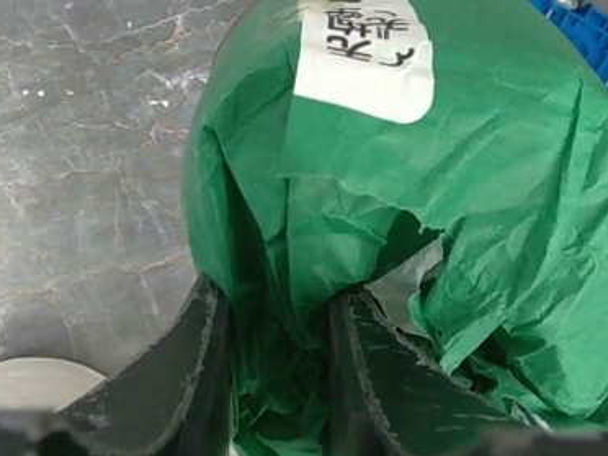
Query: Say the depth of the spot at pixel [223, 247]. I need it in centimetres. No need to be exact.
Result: Approximately 12 cm
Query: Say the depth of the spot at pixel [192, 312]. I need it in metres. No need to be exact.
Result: Approximately 0.12 m
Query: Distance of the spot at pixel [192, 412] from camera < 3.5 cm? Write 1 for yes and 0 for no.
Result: 0
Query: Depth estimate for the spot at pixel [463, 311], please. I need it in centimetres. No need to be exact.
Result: Approximately 12 cm
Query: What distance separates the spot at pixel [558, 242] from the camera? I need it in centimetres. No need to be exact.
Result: Approximately 11 cm
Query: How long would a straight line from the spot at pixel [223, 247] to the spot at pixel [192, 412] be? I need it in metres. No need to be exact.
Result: Approximately 0.04 m
